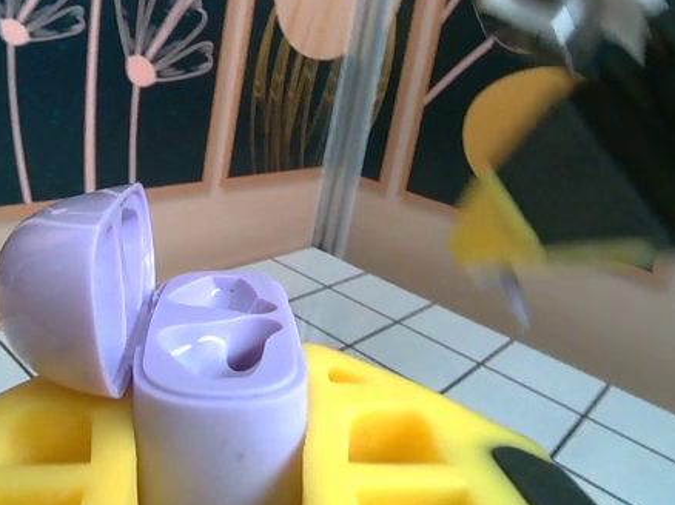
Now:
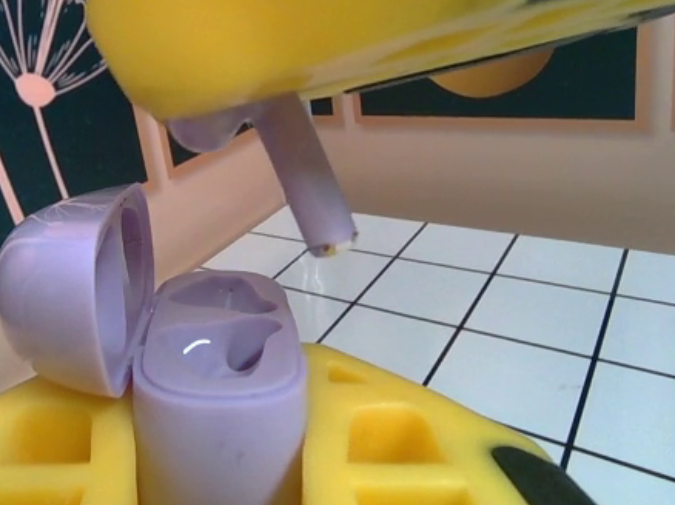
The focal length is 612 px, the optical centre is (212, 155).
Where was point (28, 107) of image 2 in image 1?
[130, 83]
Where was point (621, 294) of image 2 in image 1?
[592, 419]
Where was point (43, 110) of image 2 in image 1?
[141, 90]
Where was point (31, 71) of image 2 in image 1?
[143, 54]
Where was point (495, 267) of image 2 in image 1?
[484, 359]
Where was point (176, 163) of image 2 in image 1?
[230, 175]
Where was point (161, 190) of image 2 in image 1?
[209, 194]
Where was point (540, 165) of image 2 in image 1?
[553, 286]
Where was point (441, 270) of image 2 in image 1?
[435, 345]
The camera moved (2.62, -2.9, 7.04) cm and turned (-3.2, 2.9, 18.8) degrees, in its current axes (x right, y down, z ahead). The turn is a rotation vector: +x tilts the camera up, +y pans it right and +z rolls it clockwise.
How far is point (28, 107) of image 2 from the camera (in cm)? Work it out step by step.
In image 1: (130, 83)
Lens distortion: small
With the camera's turn undone = (130, 83) rotated by (3.2, -2.9, -18.8) degrees = (73, 84)
Shift in x = 73 − 28 = 45 px
Pixels from centre = 73 − 212 = -139 px
Depth = (focal length × move right − pixels from centre × move ahead) / shift = (612 × 2.62 − (-139) × 7.04) / 45 = (1603.44 − (-978.56)) / 45 = 2582 / 45 = 57.4 cm
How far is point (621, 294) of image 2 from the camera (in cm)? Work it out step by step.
In image 1: (592, 419)
Lens distortion: small
With the camera's turn undone = (592, 419) rotated by (3.2, -2.9, -18.8) degrees = (601, 248)
Shift in y = 248 − 294 = -46 px
Pixels from centre = 248 − 155 = 93 px
Depth = (focal length × move down − pixels from centre × move ahead) / shift = (612 × (-2.9) − 93 × 7.04) / (-46) = (-1774.8 − 654.72) / (-46) = -2429.52 / (-46) = 52.8 cm
